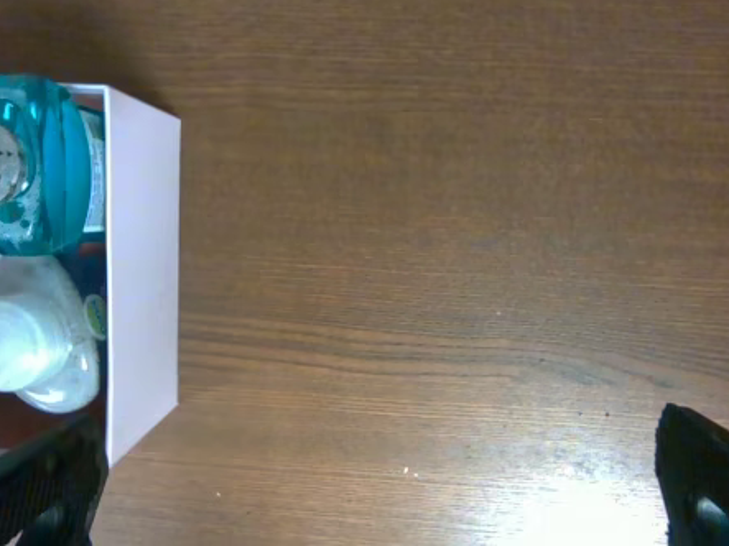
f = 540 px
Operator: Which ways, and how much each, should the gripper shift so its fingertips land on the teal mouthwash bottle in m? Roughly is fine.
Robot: left 0.14 m, then up 0.02 m, then forward 0.13 m
